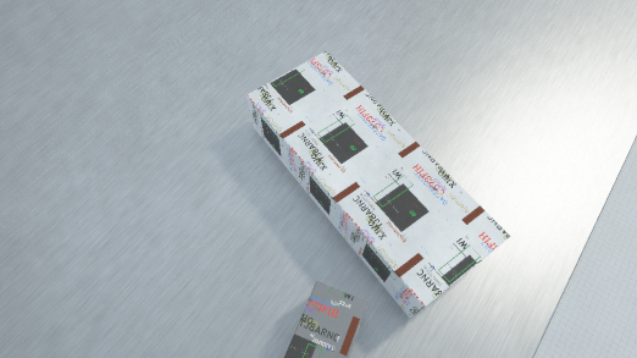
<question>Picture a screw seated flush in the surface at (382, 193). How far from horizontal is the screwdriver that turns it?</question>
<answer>90°</answer>
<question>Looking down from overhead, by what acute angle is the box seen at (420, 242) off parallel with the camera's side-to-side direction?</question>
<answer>53°</answer>
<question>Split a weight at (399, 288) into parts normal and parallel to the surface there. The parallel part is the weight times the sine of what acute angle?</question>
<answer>90°</answer>
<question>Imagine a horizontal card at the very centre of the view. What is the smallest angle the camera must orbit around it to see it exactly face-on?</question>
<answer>29°</answer>
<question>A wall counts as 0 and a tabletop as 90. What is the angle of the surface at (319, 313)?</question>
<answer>90°</answer>
